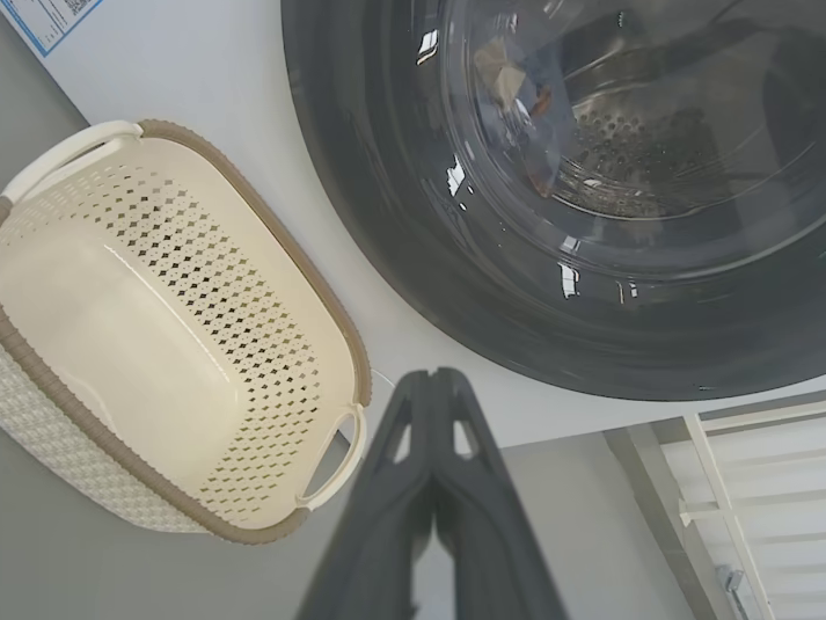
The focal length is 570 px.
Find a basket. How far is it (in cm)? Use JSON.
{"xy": [146, 337], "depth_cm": 50.0}
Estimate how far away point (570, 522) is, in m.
1.21
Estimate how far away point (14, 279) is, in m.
0.42
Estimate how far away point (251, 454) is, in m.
0.49
